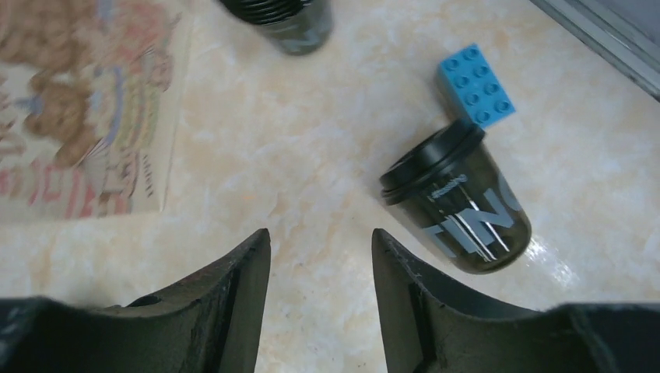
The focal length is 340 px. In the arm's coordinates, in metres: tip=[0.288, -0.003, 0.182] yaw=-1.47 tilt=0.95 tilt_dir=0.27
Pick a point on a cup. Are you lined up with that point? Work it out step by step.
Cup: at (445, 186)
Going straight down, the gripper lands at: (365, 222)
Gap right in the image ≈ 0.063 m
Gap up in the image ≈ 0.028 m
Image right, in the arm's axes = (cos(yaw), sin(yaw)) = (cos(-1.47), sin(-1.47)) = (0.101, -0.995)
Image up, in the arm's axes = (-sin(yaw), cos(yaw)) = (0.995, 0.101)
Move = gap right · image right + gap up · image up = 0.063 · (0.101, -0.995) + 0.028 · (0.995, 0.101) = (0.034, -0.060) m
New position = tip + move = (0.288, -0.003) + (0.034, -0.060) = (0.322, -0.063) m
Distance to move = √(0.034² + (-0.060)²) = 0.069 m
Lined up (within 0.02 m)? 0.069 ≥ 0.02, so no
